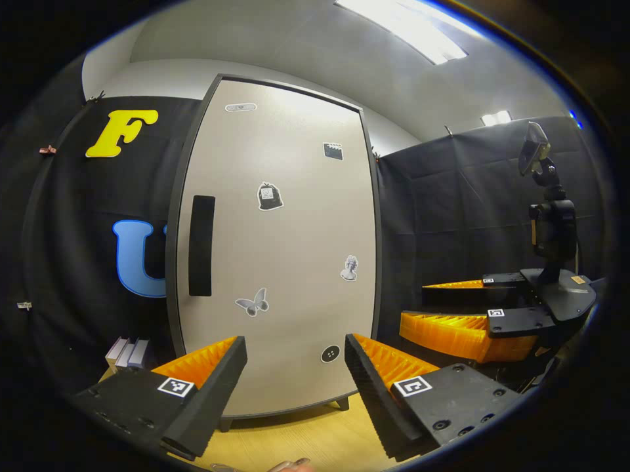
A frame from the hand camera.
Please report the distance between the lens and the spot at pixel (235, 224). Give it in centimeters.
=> Roughly 29.0 centimeters from the viewpoint.
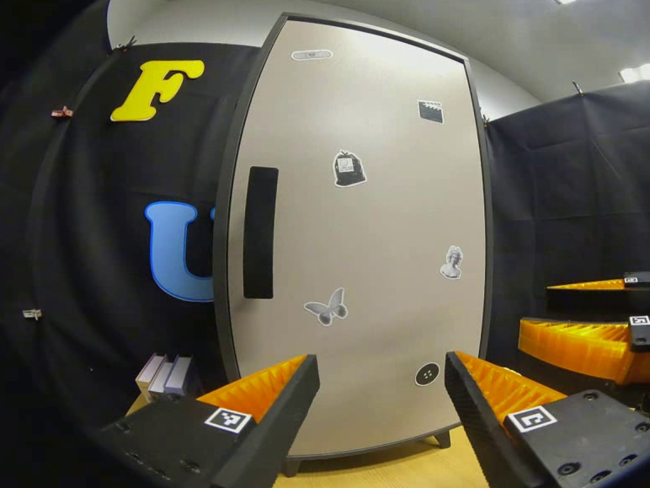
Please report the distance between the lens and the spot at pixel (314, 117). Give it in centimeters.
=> Roughly 30.9 centimeters from the viewpoint.
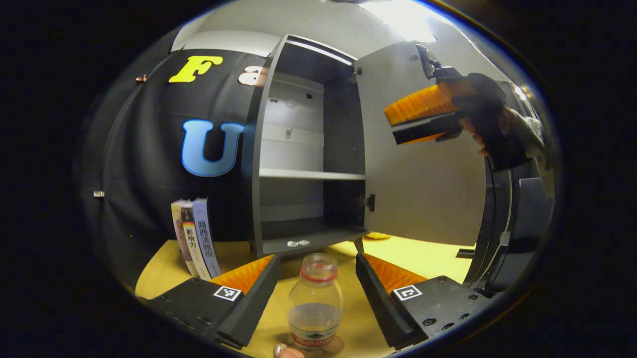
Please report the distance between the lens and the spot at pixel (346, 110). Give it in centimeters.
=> Roughly 61.9 centimeters from the viewpoint.
